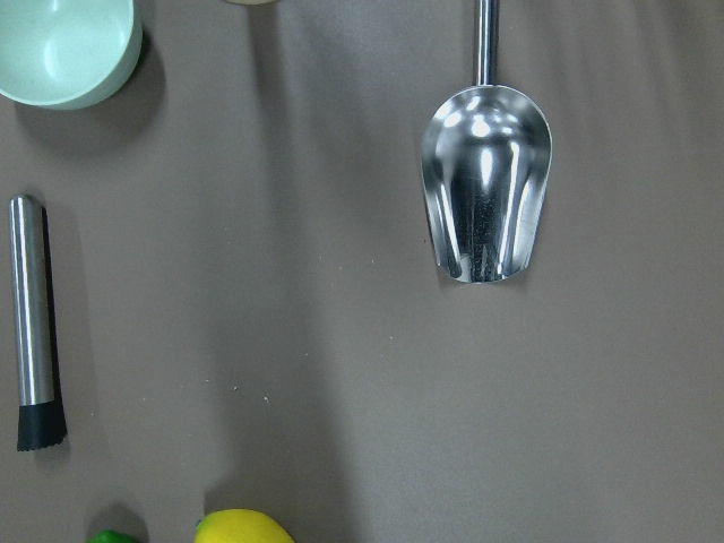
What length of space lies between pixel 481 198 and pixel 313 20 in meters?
0.21

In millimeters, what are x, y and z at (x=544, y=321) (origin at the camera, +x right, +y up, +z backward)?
(145, -41, -417)

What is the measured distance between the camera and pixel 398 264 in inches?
16.84

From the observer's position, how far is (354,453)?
420mm

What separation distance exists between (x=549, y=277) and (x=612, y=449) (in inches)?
5.61

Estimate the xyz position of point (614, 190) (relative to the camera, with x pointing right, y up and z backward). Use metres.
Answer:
(0.202, 0.064, -0.420)

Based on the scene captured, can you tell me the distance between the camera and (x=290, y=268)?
43.2 cm

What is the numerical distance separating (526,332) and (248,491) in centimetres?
25.8

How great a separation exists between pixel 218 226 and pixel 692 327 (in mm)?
389

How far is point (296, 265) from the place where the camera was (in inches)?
17.00

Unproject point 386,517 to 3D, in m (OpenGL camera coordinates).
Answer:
(0.018, -0.197, -0.416)

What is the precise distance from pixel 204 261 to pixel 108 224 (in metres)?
0.09

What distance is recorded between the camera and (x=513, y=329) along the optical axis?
41.9 cm

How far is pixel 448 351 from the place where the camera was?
1.380 ft

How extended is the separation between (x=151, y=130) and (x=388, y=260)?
9.08 inches

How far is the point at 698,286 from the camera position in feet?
1.35

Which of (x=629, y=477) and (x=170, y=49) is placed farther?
(x=170, y=49)

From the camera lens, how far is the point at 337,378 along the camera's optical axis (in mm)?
425

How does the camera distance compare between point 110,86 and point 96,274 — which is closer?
point 110,86

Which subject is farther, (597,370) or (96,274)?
(96,274)

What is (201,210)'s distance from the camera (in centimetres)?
43.9
